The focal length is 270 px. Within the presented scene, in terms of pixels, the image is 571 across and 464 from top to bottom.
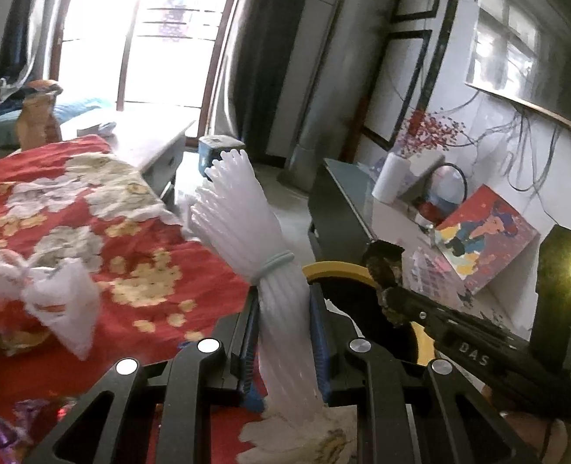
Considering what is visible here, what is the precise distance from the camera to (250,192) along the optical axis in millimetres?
131

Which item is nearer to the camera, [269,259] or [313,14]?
[269,259]

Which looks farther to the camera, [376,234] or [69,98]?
[69,98]

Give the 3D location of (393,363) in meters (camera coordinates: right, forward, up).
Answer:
(0.032, 0.067, -0.038)

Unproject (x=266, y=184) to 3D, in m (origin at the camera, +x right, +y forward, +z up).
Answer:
(-0.132, 1.862, 0.335)

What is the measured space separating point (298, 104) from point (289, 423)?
6.651 ft

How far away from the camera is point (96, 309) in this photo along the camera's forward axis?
0.565ft

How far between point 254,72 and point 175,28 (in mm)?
906

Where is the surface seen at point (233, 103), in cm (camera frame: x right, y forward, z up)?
(-35.4, 168.7, 88.8)

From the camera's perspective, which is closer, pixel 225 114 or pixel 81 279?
pixel 81 279

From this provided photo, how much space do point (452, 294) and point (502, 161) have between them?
1.709 feet

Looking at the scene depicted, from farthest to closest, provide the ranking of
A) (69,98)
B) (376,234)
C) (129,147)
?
(69,98) → (129,147) → (376,234)

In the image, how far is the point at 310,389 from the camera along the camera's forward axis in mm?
103

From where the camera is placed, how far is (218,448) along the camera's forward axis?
143 millimetres

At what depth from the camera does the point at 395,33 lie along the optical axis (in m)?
1.344

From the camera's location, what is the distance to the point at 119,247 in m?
0.275

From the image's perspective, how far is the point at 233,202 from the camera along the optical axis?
0.418 feet

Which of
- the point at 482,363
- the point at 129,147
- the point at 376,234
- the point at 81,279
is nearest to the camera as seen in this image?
the point at 482,363

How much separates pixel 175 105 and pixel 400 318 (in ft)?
7.784

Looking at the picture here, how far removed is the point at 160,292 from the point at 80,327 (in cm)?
10.9

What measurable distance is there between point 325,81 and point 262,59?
462mm

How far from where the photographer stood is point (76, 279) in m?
0.155

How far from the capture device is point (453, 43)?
857 millimetres
